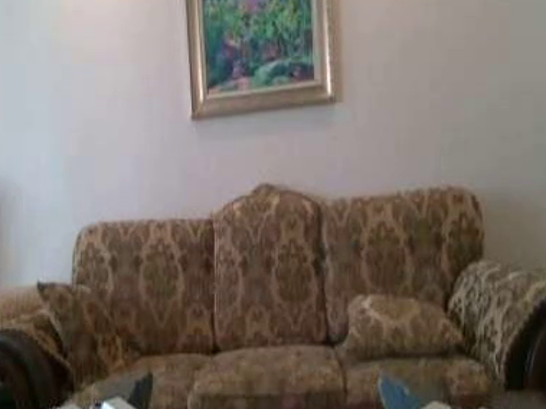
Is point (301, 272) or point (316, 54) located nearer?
point (301, 272)

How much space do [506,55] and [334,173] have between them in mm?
997

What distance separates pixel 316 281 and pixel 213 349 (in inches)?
21.62

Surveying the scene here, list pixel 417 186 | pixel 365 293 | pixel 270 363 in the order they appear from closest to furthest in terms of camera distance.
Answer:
1. pixel 270 363
2. pixel 365 293
3. pixel 417 186

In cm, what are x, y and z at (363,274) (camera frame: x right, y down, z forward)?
(42.1, 25.0, 223.1)

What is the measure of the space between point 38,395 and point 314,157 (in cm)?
161.9

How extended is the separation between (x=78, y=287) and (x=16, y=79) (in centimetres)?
127.1

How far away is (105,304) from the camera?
2.258 m

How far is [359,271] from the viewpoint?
2237 mm

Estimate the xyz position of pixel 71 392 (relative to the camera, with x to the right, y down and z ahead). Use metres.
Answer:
(-0.797, 0.557, 1.766)

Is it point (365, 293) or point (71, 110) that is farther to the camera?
point (71, 110)

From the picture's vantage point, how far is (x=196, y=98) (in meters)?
2.629

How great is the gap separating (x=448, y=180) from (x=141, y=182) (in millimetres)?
1682

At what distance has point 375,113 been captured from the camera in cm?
259.8

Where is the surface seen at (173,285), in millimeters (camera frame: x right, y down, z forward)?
(-495, 304, 2279)

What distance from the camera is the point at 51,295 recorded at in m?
1.841

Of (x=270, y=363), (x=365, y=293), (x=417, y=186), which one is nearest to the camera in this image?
(x=270, y=363)

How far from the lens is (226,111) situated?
2.632m

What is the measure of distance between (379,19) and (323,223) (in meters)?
0.921

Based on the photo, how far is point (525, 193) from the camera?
2.550m

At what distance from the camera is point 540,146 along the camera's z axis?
2553 mm

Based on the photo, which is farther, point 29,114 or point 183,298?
point 29,114

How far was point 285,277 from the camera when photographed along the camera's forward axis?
226.5cm
